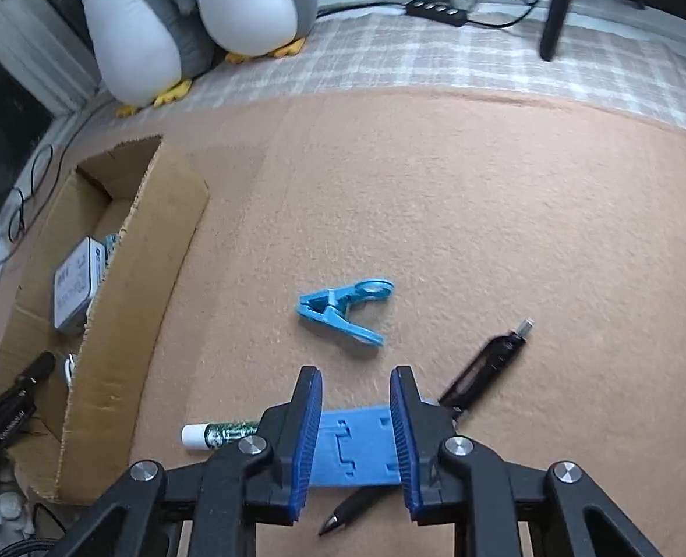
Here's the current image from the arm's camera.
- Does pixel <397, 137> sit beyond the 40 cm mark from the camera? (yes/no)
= No.
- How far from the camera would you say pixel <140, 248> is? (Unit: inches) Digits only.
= 7.8
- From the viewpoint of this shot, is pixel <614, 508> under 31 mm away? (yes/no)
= No.
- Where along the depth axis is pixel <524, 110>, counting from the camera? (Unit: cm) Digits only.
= 21.1
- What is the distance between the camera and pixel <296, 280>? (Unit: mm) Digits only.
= 213
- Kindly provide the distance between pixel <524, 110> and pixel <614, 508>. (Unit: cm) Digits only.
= 24.5
